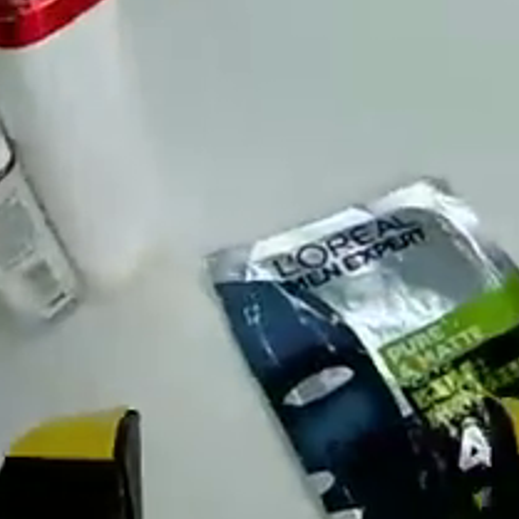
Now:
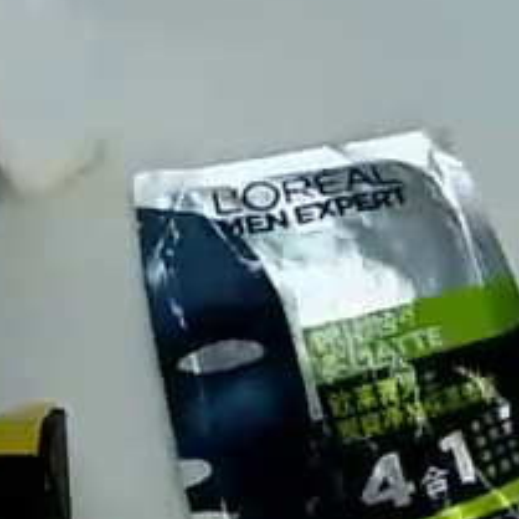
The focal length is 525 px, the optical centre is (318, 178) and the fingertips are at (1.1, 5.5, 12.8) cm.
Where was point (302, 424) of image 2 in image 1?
[397, 421]
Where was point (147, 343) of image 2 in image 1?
[255, 389]
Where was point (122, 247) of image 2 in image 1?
[210, 316]
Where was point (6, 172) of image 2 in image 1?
[87, 274]
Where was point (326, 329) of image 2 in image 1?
[395, 345]
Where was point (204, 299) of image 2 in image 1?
[292, 344]
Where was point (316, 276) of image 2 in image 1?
[376, 308]
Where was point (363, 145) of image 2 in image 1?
[381, 200]
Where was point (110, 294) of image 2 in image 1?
[209, 356]
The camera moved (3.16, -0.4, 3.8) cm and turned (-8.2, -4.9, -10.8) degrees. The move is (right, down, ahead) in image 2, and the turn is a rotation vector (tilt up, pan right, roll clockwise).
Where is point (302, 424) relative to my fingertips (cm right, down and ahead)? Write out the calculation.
Same point in image 1: (397, 421)
Lens distortion: significant, but it mostly cancels in the depth
Without the rotation = (397, 421) rotated by (8.2, 4.9, 10.8) degrees = (399, 352)
Disparity in x = 399 - 302 = 97 px
Pixels from centre = 399 - 318 = 81 px
Depth = (focal length * move right - pixels from centre * move ahead) / disparity = (525 * 3.16 - 81 * 3.8) / 97 = (1659 - 307.8) / 97 = 1351.2 / 97 = 13.9 cm
Right of the camera: about -0.5 cm
Down from the camera: about 7.1 cm
Offset = (right, down, depth) - fingertips = (-0.5, 7.1, 13.9) - (1.1, 5.5, 12.8) = (-1.6, 1.6, 1.1) cm
If I closed now, would that point be between the fingertips? maybe
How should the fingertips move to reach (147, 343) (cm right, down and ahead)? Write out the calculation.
Same point in image 1: (255, 389)
Lens distortion: significant, but it mostly cancels in the depth
Without the rotation = (255, 389) rotated by (8.2, 4.9, 10.8) degrees = (272, 294)
Disparity in x = 272 - 147 = 125 px
Pixels from centre = 272 - 318 = -46 px
Depth = (focal length * move right - pixels from centre * move ahead) / disparity = (525 * 3.16 - (-46) * 3.8) / 125 = (1659 - (-174.8)) / 125 = 1833.8 / 125 = 14.7 cm
Right of the camera: about -5.2 cm
Down from the camera: about 5.0 cm
Offset = (right, down, depth) - fingertips = (-5.2, 5.0, 14.7) - (1.1, 5.5, 12.8) = (-6.3, -0.5, 1.9) cm
If I closed now, would that point be between the fingertips? no
